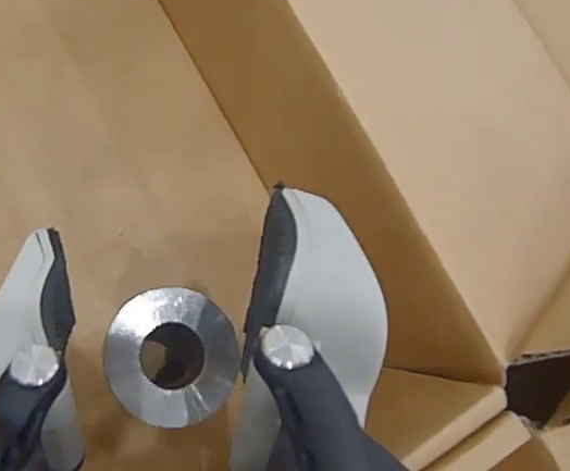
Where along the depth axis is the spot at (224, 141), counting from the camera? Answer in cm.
21 cm
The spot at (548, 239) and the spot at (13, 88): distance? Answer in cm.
20 cm
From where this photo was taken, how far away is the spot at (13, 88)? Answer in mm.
184 mm
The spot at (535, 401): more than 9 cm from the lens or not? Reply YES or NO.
YES
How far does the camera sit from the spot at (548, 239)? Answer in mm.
189 mm
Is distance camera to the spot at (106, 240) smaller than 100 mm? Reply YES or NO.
NO
